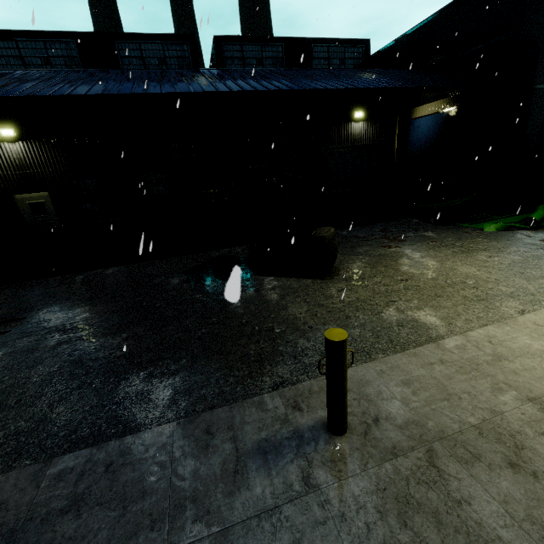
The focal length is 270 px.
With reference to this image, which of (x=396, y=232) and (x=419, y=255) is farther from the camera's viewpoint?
(x=396, y=232)

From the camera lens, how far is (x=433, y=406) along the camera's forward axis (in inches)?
122

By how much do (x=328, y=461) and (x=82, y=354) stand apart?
468 cm

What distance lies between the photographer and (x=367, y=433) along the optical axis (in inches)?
113

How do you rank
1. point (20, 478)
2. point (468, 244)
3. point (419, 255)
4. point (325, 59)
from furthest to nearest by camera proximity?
point (325, 59), point (468, 244), point (419, 255), point (20, 478)

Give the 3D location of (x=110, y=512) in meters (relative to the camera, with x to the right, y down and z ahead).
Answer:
(-1.43, 2.12, 2.41)

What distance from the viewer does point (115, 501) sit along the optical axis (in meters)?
2.48

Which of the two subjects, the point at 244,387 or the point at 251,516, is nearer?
the point at 251,516

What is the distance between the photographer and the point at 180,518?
231 centimetres

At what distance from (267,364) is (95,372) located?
2.84 metres

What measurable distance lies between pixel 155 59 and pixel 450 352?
67.6 feet

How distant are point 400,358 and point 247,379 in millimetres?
2234

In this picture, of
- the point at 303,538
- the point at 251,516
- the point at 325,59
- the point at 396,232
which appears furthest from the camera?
the point at 325,59

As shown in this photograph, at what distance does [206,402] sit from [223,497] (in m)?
1.34

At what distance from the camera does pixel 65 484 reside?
2.66 m

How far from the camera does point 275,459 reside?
8.88 ft

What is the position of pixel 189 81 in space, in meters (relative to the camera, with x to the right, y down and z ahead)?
(-3.38, -7.79, 11.10)

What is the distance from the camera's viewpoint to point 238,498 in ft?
7.91

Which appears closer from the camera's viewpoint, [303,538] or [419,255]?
[303,538]

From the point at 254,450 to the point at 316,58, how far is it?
22.9m

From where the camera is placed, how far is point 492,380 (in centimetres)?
338

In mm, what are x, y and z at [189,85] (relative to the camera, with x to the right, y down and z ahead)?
(-3119, -7095, 10344)

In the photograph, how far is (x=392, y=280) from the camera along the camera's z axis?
6801 millimetres
